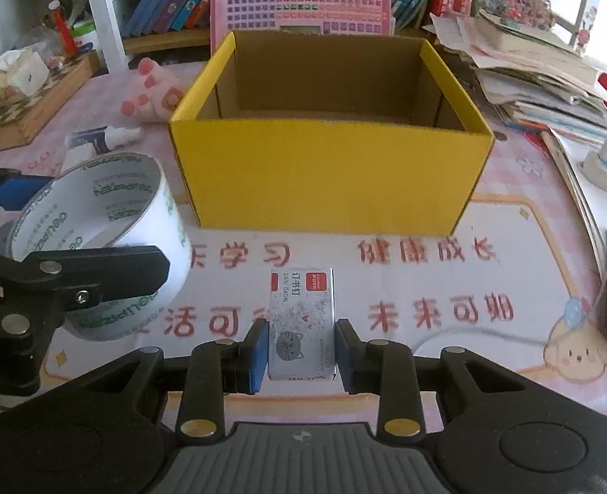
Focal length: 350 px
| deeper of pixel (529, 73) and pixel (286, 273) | pixel (529, 73) |
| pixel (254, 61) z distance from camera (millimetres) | 380 |
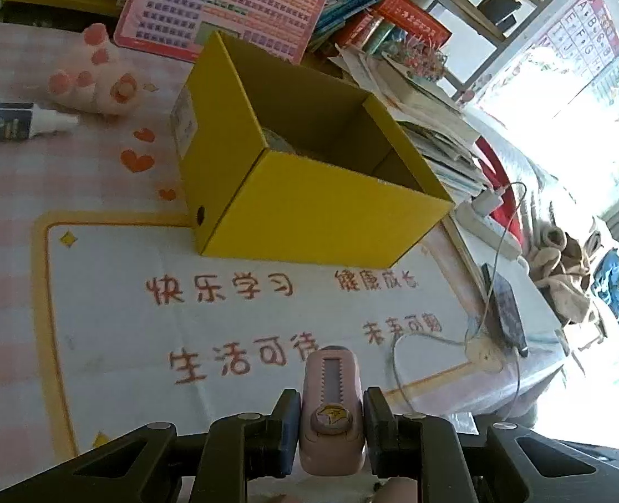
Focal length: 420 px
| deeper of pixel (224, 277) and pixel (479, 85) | pixel (479, 85) |
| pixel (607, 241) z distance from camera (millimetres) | 2370 |
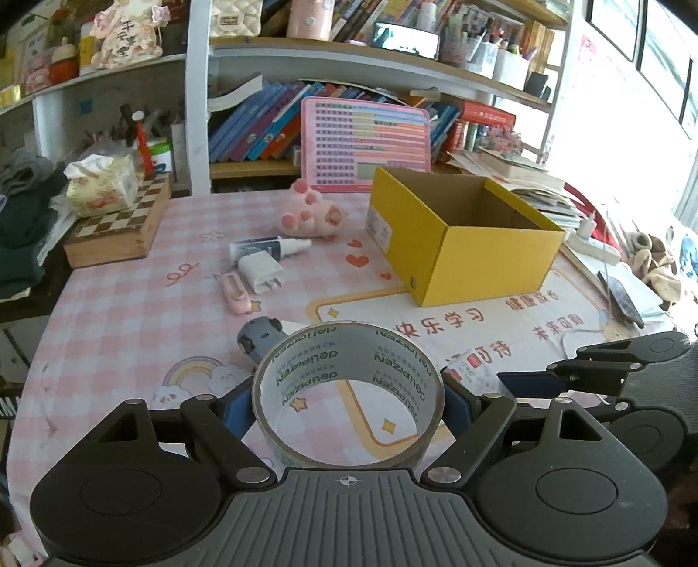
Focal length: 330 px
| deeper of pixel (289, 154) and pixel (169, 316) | pixel (289, 154) |
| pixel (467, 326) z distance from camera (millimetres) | 396 |
